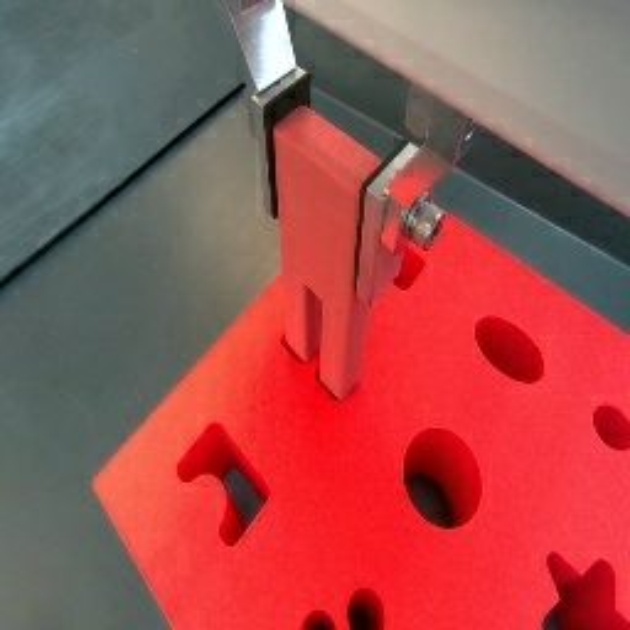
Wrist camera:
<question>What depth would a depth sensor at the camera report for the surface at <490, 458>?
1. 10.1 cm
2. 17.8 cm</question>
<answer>2</answer>
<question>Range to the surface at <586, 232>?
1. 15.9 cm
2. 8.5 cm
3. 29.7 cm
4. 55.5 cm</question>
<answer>3</answer>
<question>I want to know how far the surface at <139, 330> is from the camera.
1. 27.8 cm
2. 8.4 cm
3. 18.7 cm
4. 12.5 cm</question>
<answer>1</answer>
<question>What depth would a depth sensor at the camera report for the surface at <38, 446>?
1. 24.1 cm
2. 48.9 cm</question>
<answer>1</answer>
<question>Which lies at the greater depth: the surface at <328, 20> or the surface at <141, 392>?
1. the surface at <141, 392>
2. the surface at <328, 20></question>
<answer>1</answer>
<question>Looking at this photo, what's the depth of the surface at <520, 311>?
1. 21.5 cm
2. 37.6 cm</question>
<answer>1</answer>
